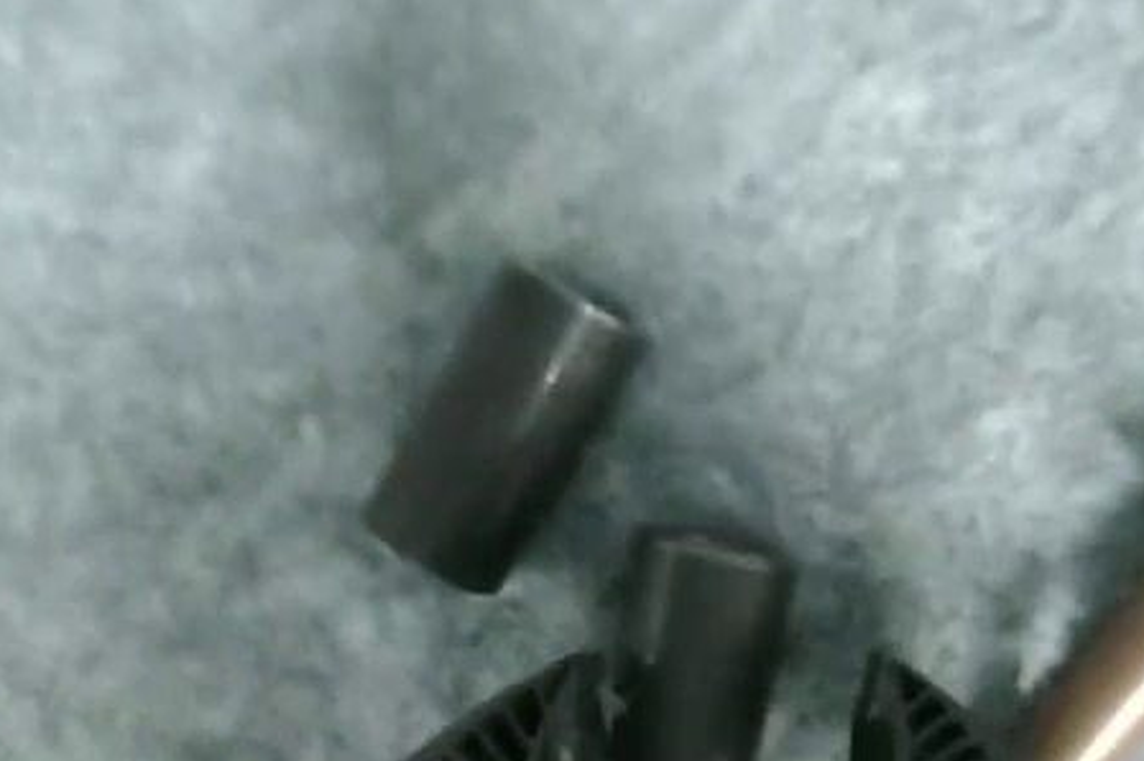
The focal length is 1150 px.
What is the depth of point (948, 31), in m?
0.126
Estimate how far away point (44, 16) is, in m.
0.147
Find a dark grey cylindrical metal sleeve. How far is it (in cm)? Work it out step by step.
Position in the image: (540, 366)
Edges: (425, 565), (581, 293)
Apparent span = √((581 − 425)² + (565 − 293)²) = 314 px
Physical span ≈ 3.3 cm
Depth = focal length × physical span ÷ apparent span = 1150 × 3.3 ÷ 314 = 12.1 cm
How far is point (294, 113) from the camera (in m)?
0.140
